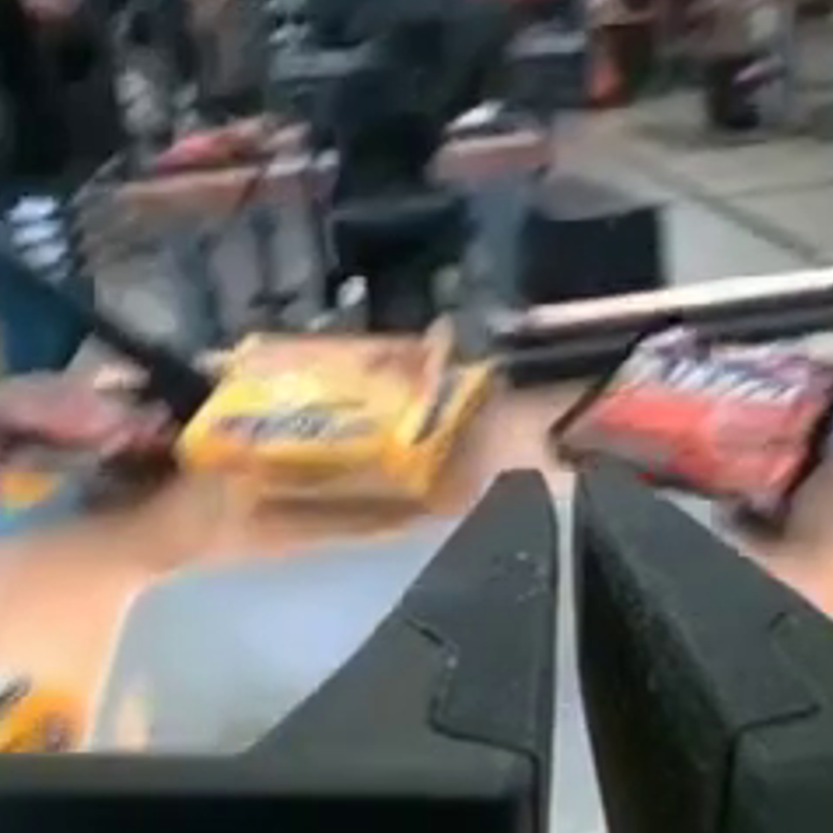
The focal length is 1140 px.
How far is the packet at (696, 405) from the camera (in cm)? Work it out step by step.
Physical size ≈ 11.6 cm
Opposite edges: (609, 376), (824, 449)
Size in pixels = √((824 − 609)² + (449 − 376)²) = 227 px
Depth = focal length × physical size / size in pixels = 1140 × 11.6 / 227 = 58.3 cm
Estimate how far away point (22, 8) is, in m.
2.18
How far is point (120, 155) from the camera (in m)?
2.26
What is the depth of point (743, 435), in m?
0.55
